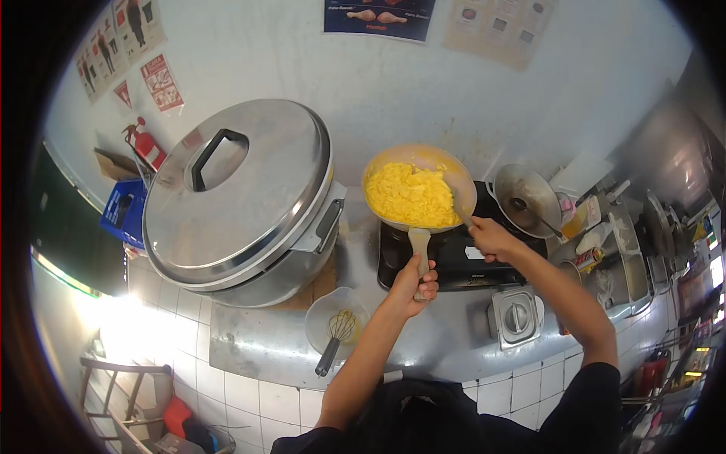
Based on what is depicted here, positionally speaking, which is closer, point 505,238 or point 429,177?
point 505,238

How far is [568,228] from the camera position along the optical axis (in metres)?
0.771

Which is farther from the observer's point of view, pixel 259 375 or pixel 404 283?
pixel 259 375

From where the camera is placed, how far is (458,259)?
795mm

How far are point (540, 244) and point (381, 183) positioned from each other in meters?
0.584

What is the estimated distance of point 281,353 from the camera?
56.0cm

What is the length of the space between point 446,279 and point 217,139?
0.758m

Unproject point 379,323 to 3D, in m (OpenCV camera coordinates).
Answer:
(-0.015, 0.166, 0.369)

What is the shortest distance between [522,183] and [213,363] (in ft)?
4.081

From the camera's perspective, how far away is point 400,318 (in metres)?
0.377

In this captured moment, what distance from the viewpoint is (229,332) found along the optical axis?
21.92 inches

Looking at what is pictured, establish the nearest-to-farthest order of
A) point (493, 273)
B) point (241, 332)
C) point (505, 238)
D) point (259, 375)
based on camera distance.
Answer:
1. point (505, 238)
2. point (259, 375)
3. point (241, 332)
4. point (493, 273)

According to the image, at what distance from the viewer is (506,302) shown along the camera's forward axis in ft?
1.971

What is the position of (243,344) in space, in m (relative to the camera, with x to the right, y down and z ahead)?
(-0.455, 0.375, 0.551)

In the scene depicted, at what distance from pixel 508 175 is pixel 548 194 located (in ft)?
0.550

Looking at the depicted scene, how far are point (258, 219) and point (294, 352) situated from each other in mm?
478

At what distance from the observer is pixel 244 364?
0.519m

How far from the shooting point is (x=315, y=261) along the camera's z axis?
1.830 ft

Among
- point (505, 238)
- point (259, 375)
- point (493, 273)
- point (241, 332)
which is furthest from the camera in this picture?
point (493, 273)

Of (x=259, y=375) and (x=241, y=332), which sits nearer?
(x=259, y=375)

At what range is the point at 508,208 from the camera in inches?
28.48

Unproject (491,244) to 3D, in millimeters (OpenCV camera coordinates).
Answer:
(190, 35, 398)

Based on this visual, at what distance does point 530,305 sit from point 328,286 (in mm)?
633
